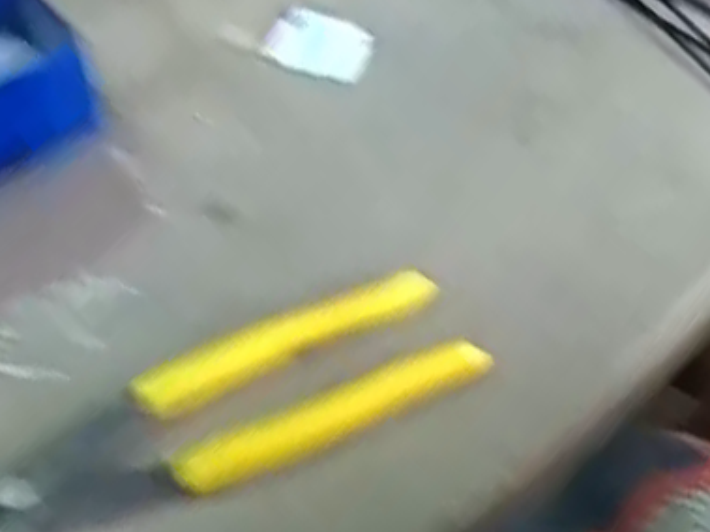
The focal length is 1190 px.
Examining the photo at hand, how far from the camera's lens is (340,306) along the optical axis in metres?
0.42

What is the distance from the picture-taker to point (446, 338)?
40.8cm

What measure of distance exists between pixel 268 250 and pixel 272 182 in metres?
0.04

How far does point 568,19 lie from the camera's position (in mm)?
550

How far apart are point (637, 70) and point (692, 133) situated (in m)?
0.05

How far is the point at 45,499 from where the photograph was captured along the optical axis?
368mm

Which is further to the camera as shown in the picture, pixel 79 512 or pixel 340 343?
pixel 340 343

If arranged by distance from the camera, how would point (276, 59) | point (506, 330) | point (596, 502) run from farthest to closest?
point (276, 59), point (506, 330), point (596, 502)

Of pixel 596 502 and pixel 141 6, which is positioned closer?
pixel 596 502

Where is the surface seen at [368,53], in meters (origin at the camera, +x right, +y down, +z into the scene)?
(0.006, -0.095, 0.535)

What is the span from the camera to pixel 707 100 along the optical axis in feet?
1.64

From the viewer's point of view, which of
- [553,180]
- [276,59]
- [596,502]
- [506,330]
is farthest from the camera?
[276,59]

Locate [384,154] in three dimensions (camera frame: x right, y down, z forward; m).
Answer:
(0.013, -0.046, 0.494)

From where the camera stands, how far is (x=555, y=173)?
1.572 ft

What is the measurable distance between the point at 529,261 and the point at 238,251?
107 mm

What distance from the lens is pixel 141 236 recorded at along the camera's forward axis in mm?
457

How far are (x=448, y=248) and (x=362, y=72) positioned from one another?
11.9 cm

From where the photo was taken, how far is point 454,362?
15.70 inches

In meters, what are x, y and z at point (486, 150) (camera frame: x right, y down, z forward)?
(0.054, -0.048, 0.491)

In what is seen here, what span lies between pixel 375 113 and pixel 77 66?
0.12 metres

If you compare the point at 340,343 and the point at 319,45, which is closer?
the point at 340,343

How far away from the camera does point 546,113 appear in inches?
19.99

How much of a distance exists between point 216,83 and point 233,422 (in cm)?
18.9
